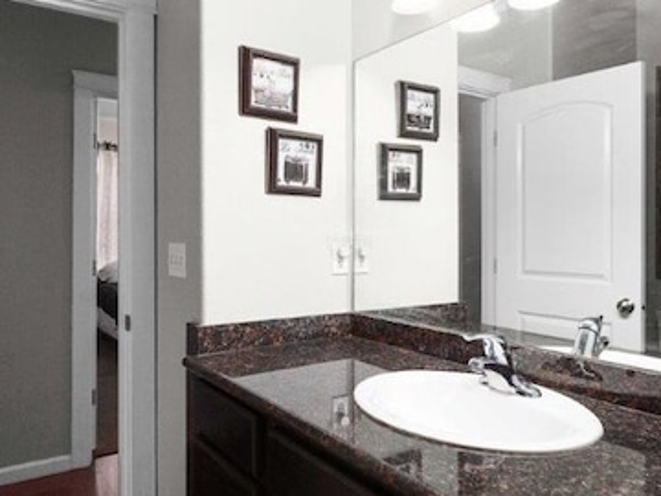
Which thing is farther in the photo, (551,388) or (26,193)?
(26,193)

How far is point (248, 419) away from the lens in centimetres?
127

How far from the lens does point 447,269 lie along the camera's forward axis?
5.61ft

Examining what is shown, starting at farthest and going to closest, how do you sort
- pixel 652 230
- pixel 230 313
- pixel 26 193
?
pixel 26 193 → pixel 230 313 → pixel 652 230

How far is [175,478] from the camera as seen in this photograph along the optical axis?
6.23ft

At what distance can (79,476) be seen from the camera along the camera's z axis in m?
2.80

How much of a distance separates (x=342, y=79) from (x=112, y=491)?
7.03 feet

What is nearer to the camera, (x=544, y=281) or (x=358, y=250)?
(x=544, y=281)

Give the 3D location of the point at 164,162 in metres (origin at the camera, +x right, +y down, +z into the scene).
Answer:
(-0.57, -0.29, 1.93)

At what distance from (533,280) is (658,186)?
0.36m

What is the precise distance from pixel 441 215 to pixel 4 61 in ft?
7.35

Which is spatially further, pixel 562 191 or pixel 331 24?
pixel 331 24

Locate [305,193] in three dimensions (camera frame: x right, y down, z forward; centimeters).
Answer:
(-8, -17, 184)

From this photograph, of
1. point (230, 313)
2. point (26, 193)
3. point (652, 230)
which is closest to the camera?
point (652, 230)

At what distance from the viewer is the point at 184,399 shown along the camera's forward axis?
1.79 metres

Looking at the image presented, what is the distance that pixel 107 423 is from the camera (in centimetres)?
360

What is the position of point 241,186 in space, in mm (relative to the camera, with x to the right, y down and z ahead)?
(-268, -184, 1701)

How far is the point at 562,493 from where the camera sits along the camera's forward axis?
2.55 ft

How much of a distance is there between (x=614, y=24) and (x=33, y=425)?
2.88 meters

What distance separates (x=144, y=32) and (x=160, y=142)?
1.31ft

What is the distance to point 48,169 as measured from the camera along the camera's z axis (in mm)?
2791

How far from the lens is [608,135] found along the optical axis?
1264 mm

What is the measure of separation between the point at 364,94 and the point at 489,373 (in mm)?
1051
